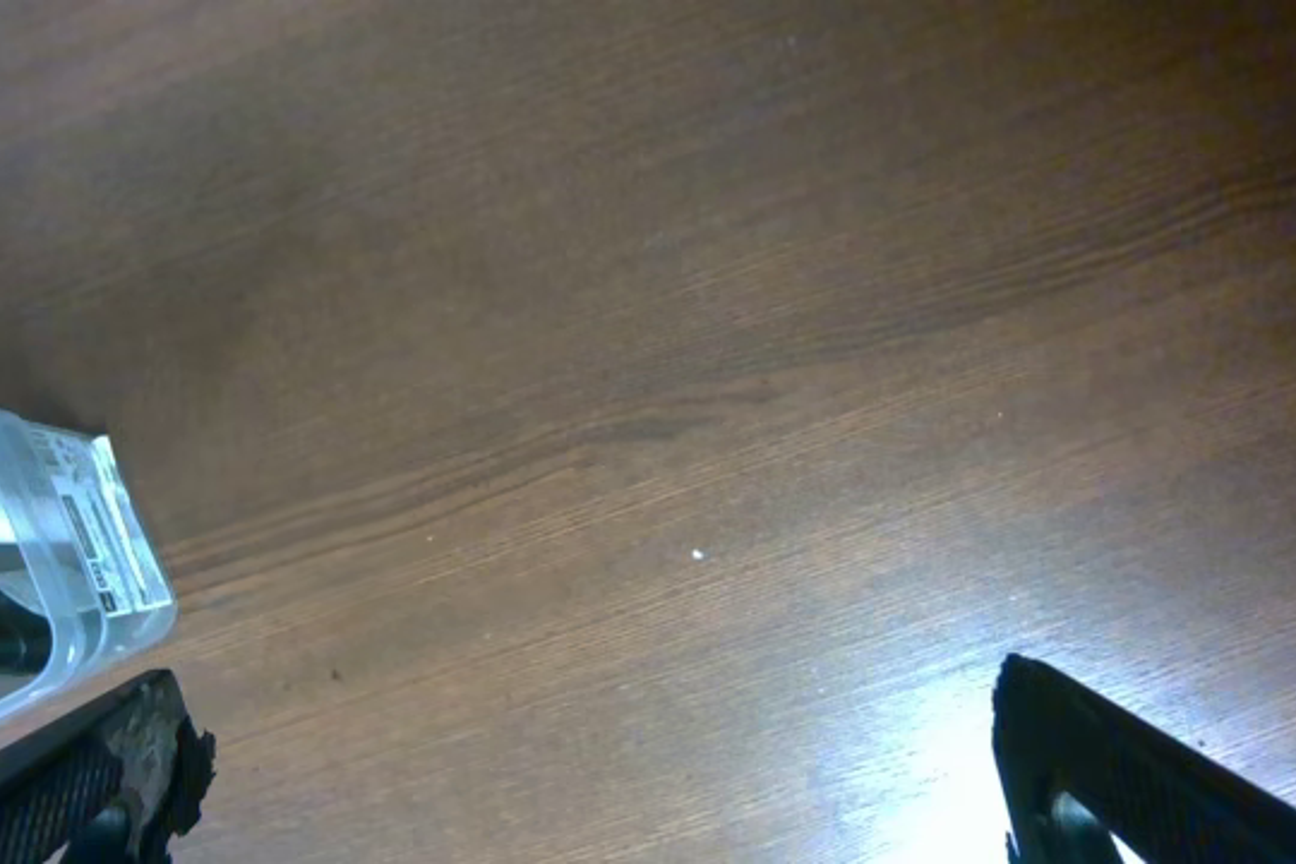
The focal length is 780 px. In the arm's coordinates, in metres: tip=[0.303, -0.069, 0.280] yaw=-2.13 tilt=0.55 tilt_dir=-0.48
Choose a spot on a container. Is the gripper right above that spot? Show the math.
Container: pixel (85, 577)
Spot straight below the gripper: (588, 573)
Error right in the image ≈ -0.212 m
Error up in the image ≈ -0.001 m
Image right, in the arm's axes = (cos(yaw), sin(yaw)) = (cos(-2.13), sin(-2.13)) = (-0.531, -0.848)
Image up, in the arm's axes = (-sin(yaw), cos(yaw)) = (0.848, -0.531)
Move = error right * image right + error up * image up = -0.212 * (-0.531, -0.848) + (-0.001) * (0.848, -0.531) = (0.112, 0.180) m
New position = tip + move = (0.303, -0.069) + (0.112, 0.180) = (0.415, 0.111) m
Length of the move = sqrt(0.112^2 + 0.180^2) = 0.212 m
Lined up (within 0.02 m)? 0.212 >= 0.02, so no
